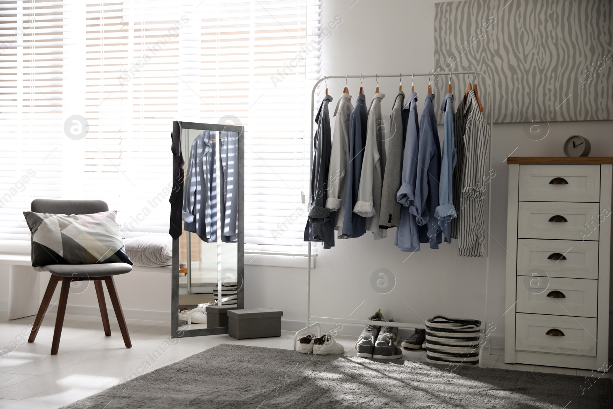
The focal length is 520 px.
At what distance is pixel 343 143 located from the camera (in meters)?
2.95

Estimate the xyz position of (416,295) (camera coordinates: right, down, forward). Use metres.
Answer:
(0.69, 0.57, 3.29)

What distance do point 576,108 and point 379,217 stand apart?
131cm

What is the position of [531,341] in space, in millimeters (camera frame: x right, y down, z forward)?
(1158, 703, 2695)

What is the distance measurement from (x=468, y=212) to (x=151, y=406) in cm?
178

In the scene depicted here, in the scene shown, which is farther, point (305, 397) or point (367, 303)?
point (367, 303)

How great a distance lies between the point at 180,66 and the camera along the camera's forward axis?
3.74 metres

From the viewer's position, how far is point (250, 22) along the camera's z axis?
3598 millimetres

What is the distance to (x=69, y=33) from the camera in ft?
12.9

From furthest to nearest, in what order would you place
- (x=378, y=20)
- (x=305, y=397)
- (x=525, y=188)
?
(x=378, y=20) > (x=525, y=188) > (x=305, y=397)

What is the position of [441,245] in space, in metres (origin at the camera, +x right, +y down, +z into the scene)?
(0.83, 0.26, 3.25)

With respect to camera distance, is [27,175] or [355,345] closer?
[355,345]

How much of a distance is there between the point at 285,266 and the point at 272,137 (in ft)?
2.87

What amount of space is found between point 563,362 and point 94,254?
101 inches

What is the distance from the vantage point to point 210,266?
3.37 meters

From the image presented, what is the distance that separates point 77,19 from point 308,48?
1.80m

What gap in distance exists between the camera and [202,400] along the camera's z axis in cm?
209

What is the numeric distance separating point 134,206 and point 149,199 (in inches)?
5.3

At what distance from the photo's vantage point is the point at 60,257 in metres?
2.91

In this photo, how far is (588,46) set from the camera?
117 inches

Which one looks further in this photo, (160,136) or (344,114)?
(160,136)

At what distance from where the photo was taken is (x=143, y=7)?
12.5 ft

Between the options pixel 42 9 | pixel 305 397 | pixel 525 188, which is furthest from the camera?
pixel 42 9
